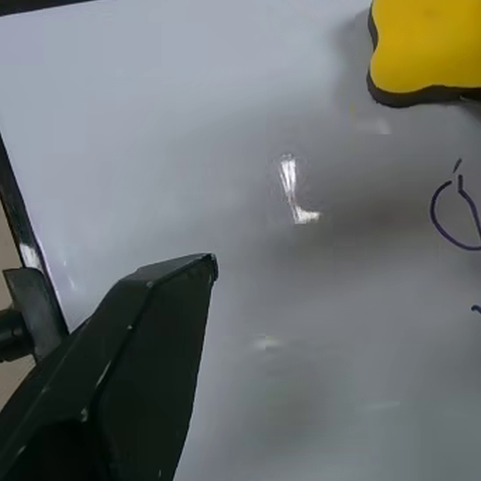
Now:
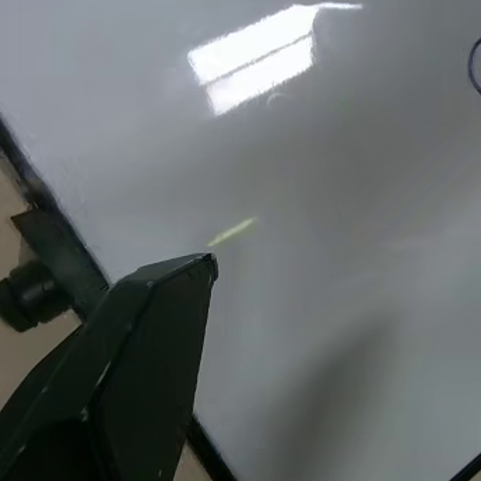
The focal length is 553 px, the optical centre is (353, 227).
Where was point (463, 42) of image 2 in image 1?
[430, 184]
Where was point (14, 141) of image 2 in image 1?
[24, 211]
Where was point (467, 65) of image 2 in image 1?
[430, 203]
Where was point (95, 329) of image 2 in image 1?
on the gripper
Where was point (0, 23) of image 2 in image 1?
[37, 119]
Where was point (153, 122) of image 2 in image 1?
[139, 212]
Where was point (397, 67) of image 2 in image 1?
[364, 197]
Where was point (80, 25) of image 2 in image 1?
[99, 128]
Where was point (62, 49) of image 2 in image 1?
[80, 145]
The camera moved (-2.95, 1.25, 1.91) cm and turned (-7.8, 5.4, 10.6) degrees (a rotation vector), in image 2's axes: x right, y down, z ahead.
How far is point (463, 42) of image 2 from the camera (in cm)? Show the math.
Same point in image 1: (430, 184)
Lens distortion: small
With the camera's turn undone = (430, 184) rotated by (7.8, -5.4, -10.6) degrees = (362, 99)
Shift in x = 362 - 463 = -101 px
Pixels from centre = 362 - 353 = 9 px
Depth = (focal length · move right - pixels from centre · move ahead) / shift = (553 · (-2.95) - 9 · 1.91) / (-101) = (-1631.35 - 17.19) / (-101) = -1648.54 / (-101) = 16.3 cm
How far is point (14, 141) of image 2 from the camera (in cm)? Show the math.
Same point in image 1: (24, 211)
Lens distortion: too large to triangulate
Estimated depth ≈ 11.7 cm
